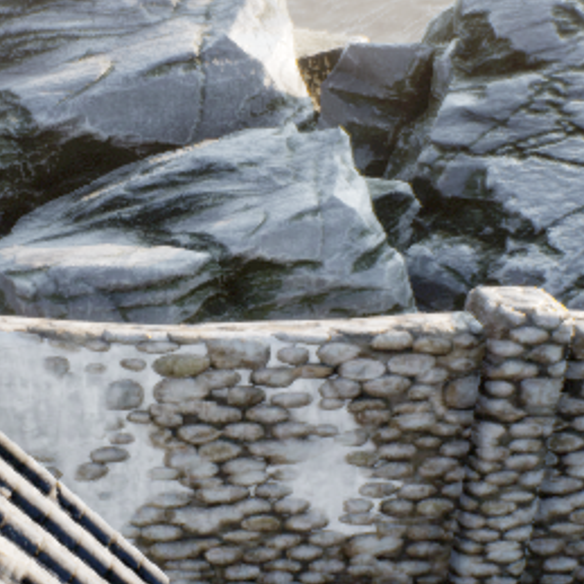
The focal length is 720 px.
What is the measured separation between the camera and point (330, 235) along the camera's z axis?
34.7 ft

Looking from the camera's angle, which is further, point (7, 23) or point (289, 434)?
point (7, 23)

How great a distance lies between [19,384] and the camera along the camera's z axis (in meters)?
6.12

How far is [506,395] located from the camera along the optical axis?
22.2 feet

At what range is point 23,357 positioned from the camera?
237 inches

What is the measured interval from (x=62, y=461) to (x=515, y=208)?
7714 millimetres

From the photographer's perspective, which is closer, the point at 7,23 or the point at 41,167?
the point at 41,167

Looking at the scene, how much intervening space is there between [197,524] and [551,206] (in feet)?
22.9

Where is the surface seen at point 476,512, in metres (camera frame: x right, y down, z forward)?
(1.65, 2.03, 7.24)

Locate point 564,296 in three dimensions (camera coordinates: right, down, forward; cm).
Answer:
(339, 1, 990)

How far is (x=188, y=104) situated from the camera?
14.4 metres

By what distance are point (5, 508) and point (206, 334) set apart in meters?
3.49

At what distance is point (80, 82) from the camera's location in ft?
47.3

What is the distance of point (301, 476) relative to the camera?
695 centimetres

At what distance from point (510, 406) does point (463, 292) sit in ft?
14.6

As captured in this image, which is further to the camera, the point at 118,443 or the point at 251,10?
the point at 251,10

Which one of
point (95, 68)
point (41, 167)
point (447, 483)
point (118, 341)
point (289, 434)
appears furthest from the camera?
point (95, 68)

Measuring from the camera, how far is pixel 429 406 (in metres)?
6.85

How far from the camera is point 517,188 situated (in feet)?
37.6

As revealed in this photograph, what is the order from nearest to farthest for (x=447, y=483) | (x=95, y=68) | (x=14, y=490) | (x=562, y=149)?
(x=14, y=490) → (x=447, y=483) → (x=562, y=149) → (x=95, y=68)

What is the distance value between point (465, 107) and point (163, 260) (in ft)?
22.0

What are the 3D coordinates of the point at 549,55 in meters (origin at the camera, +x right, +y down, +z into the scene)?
(4.51, -4.32, 13.59)

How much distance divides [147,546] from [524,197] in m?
7.50
